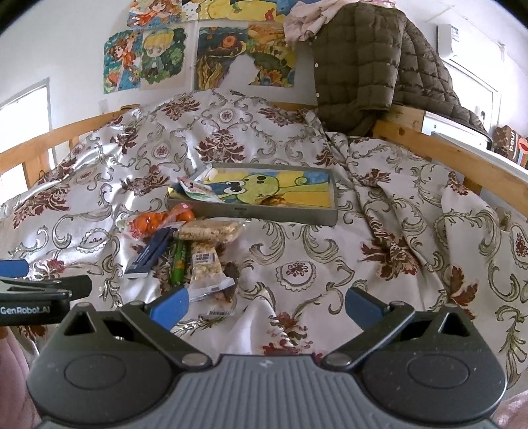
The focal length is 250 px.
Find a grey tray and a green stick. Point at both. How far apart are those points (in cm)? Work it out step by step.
Grey tray: at (280, 214), depth ≈ 44.9 cm
Green stick: at (178, 262), depth ≈ 34.9 cm
Difference in the image plane ≈ 17.6 cm
Depth difference = 44.9 - 34.9 = 10.0 cm
Distance = sqrt(difference in the image plane^2 + depth difference^2) = sqrt(17.6^2 + 10.0^2) = 20.2 cm
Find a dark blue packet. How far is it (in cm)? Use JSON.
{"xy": [150, 254], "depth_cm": 34.6}
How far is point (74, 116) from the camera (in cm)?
102.8
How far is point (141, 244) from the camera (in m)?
0.38
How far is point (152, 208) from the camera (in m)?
0.48
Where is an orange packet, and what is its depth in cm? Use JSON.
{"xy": [158, 219], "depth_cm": 42.1}
